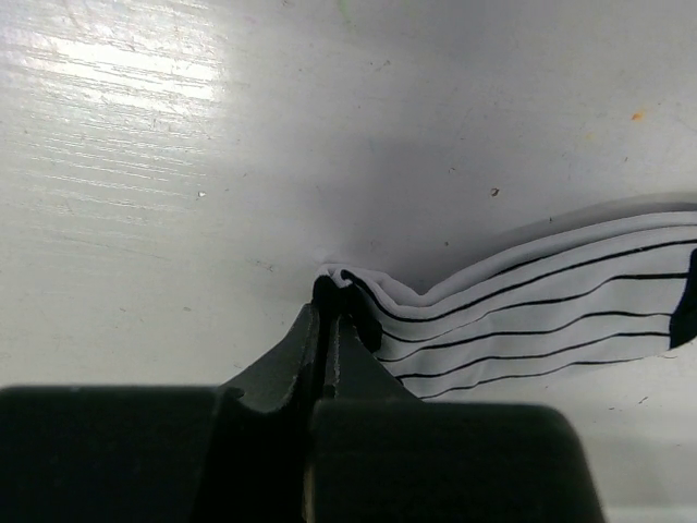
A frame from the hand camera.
Prompt: Need the closer of the point at (104, 182) and the point at (550, 376) to the camera.
(A) the point at (104, 182) (B) the point at (550, 376)
Response: (A)

Prompt: What's the as-the-crow-flies distance from the point at (550, 376) to the point at (622, 505)?
(A) 125 mm (B) 70 mm (C) 398 mm (D) 223 mm
Response: (D)

Prompt: Checking: how far is the point at (622, 505) from my camera right now?
(A) 322 mm (B) 590 mm (C) 176 mm (D) 96 mm
Response: (A)

Prompt: Check the photo: how much farther is the point at (291, 287) than the point at (582, 146)?
(A) 27 mm (B) 64 mm (C) 41 mm
Response: (A)

Prompt: Quick one: the point at (469, 147) nearer the lens than the point at (588, 423)?
(A) Yes (B) No
Response: (A)

Prompt: how far is it the point at (291, 287) to the point at (588, 423)
(A) 83 mm (B) 126 mm (C) 192 mm (D) 55 mm
Response: (C)

